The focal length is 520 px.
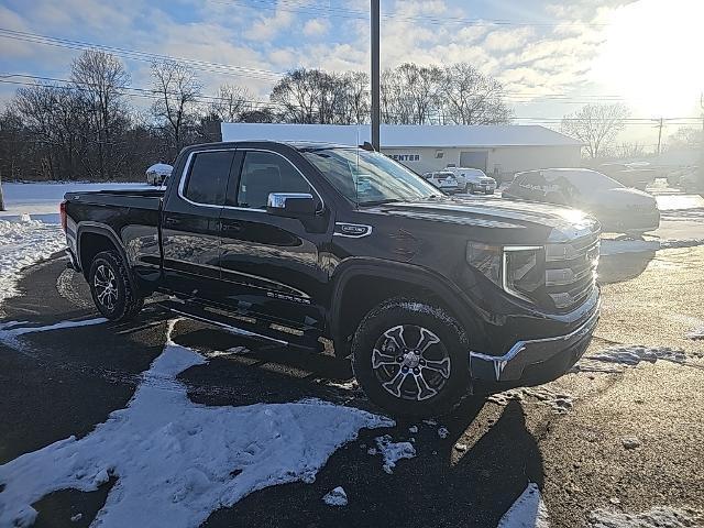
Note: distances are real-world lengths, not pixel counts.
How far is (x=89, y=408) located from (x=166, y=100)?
203 ft

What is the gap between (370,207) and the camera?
3.89 m

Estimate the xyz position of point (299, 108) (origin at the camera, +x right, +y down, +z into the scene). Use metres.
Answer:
(-6.56, -19.53, 64.88)

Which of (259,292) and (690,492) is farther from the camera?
(259,292)

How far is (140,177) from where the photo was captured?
49.9m

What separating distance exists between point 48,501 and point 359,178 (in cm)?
299

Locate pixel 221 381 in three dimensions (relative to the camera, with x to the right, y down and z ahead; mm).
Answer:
(-1078, 968, 4273)

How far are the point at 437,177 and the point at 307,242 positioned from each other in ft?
99.3

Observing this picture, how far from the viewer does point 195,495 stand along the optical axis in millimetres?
2746

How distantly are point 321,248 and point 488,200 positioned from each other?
155 cm

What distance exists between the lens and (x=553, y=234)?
10.8ft

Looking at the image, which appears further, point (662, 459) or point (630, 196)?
point (630, 196)

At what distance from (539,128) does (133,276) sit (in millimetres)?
52356

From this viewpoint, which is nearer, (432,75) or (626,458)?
(626,458)

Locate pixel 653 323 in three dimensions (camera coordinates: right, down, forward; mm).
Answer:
(3361, 667, 5754)

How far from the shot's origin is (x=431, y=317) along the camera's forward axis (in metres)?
3.39

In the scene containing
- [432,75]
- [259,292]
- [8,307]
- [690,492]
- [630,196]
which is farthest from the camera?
[432,75]

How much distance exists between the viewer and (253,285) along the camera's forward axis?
4.33 metres

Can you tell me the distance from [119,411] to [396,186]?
2.85 meters

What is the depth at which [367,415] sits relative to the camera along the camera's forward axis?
369 centimetres

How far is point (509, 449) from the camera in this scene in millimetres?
3250

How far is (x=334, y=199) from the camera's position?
3871mm

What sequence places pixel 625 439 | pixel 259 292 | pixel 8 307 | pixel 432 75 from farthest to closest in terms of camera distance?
pixel 432 75 > pixel 8 307 > pixel 259 292 > pixel 625 439
